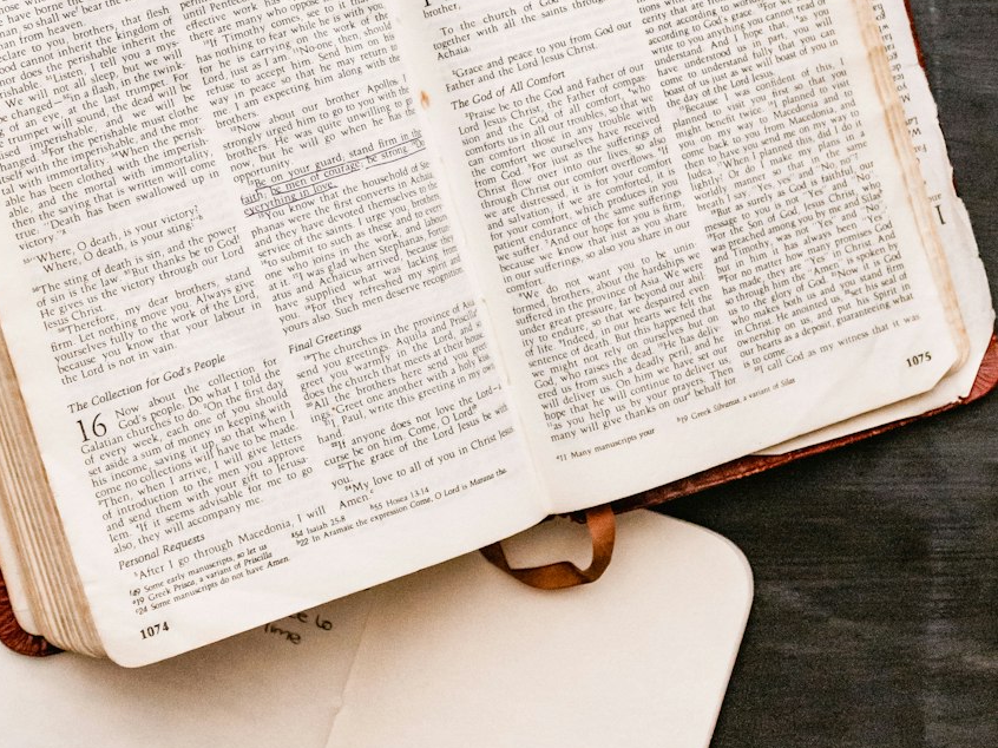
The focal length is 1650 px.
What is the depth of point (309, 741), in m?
0.49
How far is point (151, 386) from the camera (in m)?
0.47
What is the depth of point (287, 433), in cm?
47.2
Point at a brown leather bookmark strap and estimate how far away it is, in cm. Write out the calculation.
Location: (565, 569)
Edge pixels: (509, 575), (616, 533)
Size in pixels = √((616 - 509)² + (575 - 533)²) = 115 px
True size ≈ 3.4 cm
Depth = focal length · true size / size in pixels = 1650 · 3.4 / 115 = 48.8 cm
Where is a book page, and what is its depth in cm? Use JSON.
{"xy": [218, 240], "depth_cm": 47.1}
